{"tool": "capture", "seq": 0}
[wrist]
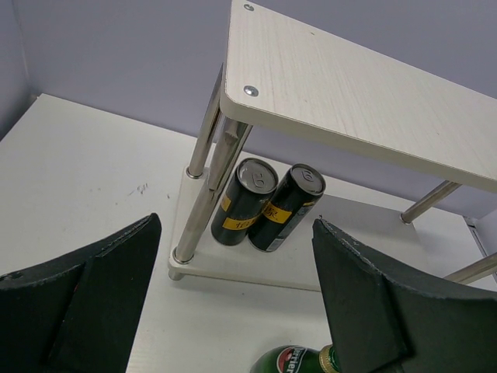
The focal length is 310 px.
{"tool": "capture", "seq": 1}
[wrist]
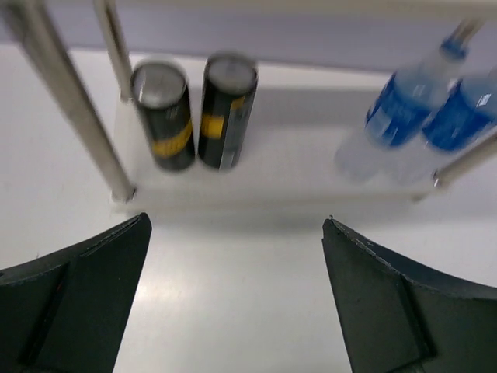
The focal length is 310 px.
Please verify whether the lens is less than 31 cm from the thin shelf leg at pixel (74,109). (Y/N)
Y
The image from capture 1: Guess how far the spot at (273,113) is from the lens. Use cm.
48 cm
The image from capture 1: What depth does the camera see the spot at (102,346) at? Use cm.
10 cm
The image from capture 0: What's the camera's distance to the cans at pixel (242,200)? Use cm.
38 cm
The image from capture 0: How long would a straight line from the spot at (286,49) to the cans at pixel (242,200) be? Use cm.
18 cm
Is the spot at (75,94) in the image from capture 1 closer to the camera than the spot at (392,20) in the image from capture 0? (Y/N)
Y
